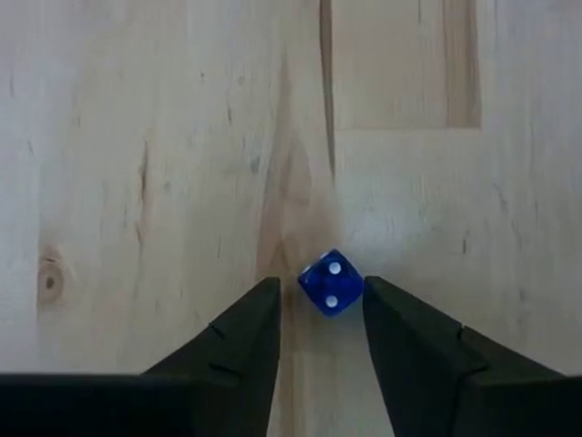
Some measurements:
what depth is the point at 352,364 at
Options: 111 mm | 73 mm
111 mm
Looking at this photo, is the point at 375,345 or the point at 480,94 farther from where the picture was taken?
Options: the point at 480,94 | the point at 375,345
the point at 480,94
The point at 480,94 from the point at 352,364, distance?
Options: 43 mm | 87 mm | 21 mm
87 mm
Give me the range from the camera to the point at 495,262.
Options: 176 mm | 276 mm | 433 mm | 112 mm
112 mm
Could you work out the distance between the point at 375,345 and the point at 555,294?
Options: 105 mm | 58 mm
58 mm
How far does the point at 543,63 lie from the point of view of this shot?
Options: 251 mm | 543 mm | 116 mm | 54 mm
116 mm
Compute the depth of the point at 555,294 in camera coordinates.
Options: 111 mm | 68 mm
111 mm
